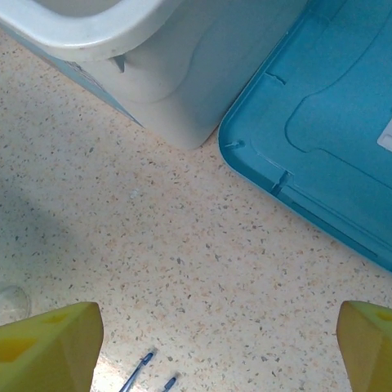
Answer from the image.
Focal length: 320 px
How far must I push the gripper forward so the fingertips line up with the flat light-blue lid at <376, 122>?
7.5 in.
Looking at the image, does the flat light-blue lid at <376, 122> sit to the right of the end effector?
Yes.
